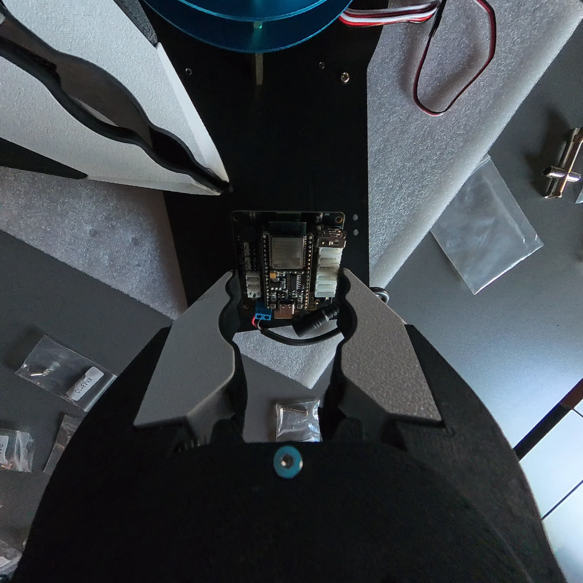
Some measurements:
The z-distance from the camera to the screw at <298, 410> is 21.1 centimeters.
Measured from the camera, the closer of the surface at <362, 421> and the surface at <302, 206> is the surface at <362, 421>.
From where the picture was taken, the board at <287, 261> is about 12.8 centimeters away.
Relative to the camera, the surface at <414, 229> sits at a depth of 17.6 centimeters.
In camera coordinates, the surface at <8, 472> has a depth of 19.7 centimeters.
From where the picture was taken, the surface at <225, 152> is about 14.9 centimeters away.
